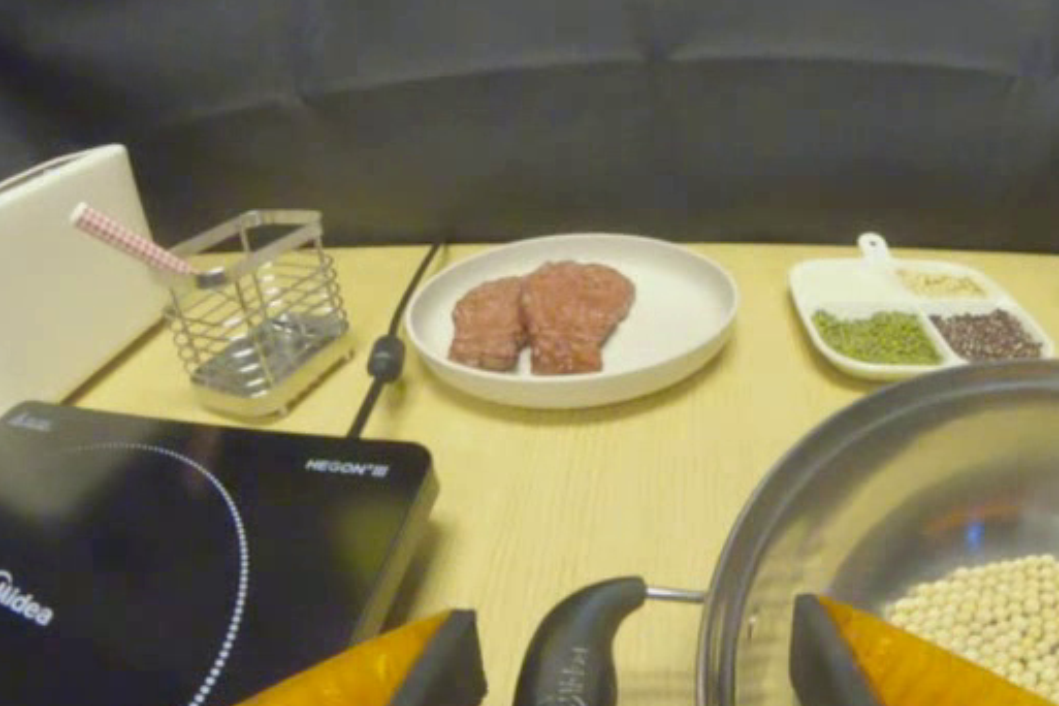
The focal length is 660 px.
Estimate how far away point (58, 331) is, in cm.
38.2
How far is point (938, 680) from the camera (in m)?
0.102
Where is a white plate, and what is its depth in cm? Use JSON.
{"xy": [671, 331], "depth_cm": 45.8}
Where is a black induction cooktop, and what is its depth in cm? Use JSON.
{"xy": [131, 564], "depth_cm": 19.2}
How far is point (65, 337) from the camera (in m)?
0.388
